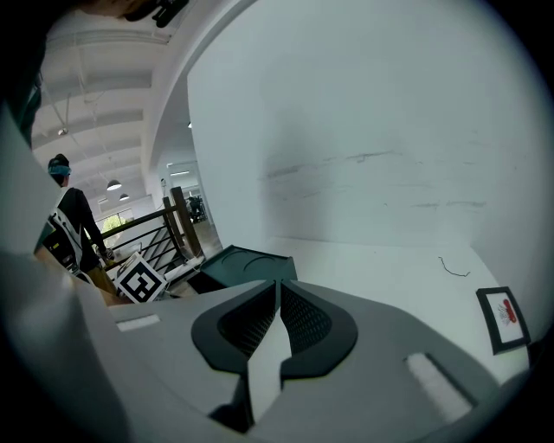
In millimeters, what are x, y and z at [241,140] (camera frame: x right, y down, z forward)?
(-165, -355, 535)

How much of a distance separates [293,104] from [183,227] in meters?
1.994

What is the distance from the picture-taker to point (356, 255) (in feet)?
1.215

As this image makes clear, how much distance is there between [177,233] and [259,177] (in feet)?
9.045

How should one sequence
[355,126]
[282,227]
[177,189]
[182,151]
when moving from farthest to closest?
[182,151]
[177,189]
[282,227]
[355,126]

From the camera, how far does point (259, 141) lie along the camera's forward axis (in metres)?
0.490

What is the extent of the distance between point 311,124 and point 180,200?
191.8 centimetres

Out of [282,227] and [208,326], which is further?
[282,227]

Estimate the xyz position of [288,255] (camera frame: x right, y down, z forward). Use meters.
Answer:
(0.038, 0.135, 0.461)

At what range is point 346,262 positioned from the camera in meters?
0.357

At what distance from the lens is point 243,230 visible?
2.471 feet

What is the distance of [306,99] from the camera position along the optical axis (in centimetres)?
33.2

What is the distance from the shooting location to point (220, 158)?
0.660m

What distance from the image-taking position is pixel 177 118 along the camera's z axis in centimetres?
245.7

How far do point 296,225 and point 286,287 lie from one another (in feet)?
1.467

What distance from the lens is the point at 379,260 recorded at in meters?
0.321

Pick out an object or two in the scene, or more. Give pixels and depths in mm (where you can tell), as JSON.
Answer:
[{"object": "box", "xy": [244, 263], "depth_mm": 343}, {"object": "person", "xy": [71, 216]}]

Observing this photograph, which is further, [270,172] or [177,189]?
[177,189]
